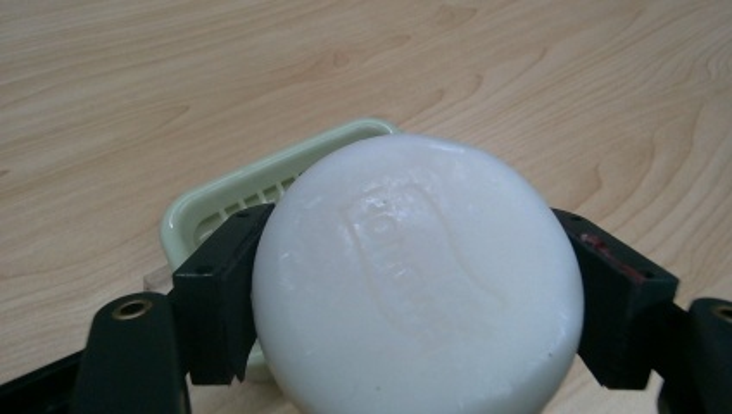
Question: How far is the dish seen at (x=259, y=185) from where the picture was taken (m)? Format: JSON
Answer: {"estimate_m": 0.178}

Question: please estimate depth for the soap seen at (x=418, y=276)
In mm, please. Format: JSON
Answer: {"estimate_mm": 67}

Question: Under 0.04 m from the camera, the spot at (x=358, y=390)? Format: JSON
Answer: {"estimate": false}

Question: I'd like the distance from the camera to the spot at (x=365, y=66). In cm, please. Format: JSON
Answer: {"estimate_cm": 25.8}

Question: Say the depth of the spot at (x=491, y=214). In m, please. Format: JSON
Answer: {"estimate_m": 0.072}

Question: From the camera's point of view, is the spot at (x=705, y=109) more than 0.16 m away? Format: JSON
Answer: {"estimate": true}

